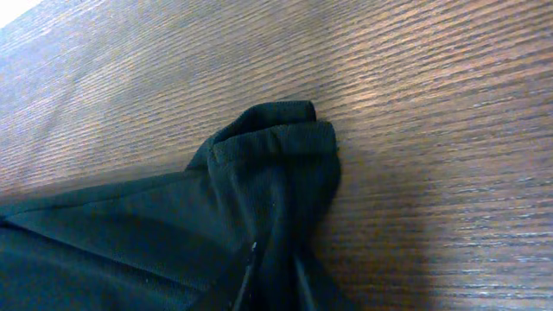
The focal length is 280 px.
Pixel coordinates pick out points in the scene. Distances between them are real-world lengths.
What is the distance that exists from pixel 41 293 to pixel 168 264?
9.3 centimetres

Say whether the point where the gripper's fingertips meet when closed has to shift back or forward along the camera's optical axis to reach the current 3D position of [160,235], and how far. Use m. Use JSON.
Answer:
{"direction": "forward", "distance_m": 0.031}

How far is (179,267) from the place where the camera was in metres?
0.119

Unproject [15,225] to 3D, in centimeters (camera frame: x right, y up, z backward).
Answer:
(-15.8, -4.4, -17.1)

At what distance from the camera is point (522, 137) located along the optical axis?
0.261 ft

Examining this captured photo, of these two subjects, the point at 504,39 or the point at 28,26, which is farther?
the point at 28,26

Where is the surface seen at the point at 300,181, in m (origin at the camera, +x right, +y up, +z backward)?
(0.010, -0.010, -0.102)

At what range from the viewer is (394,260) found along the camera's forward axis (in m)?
0.088

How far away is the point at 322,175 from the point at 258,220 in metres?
0.029

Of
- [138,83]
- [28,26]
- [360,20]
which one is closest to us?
[360,20]

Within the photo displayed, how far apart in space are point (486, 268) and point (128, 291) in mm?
140

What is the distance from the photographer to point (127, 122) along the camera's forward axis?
150mm

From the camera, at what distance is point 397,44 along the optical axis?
9.8cm

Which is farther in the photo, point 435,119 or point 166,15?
point 166,15

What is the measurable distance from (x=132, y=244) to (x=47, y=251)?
69mm

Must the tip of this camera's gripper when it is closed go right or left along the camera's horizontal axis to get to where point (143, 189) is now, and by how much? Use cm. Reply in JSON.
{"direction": "left", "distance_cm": 6.1}

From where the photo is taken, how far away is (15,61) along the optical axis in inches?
8.47

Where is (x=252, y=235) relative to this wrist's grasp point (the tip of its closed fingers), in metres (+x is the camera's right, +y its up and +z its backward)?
(-0.008, 0.005, -0.010)

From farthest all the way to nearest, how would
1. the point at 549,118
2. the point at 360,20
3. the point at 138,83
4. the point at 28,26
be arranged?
the point at 28,26 → the point at 138,83 → the point at 360,20 → the point at 549,118

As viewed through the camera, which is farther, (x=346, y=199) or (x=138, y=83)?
(x=138, y=83)

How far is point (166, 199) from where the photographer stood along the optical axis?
12.6cm

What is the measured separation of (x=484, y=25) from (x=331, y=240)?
0.085 metres

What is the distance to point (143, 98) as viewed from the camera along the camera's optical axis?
0.485ft

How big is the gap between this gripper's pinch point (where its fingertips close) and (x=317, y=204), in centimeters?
2.4

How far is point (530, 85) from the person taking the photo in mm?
81

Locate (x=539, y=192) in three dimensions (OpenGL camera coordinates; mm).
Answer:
(73, -10, -76)

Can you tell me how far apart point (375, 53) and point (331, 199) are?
0.055 meters
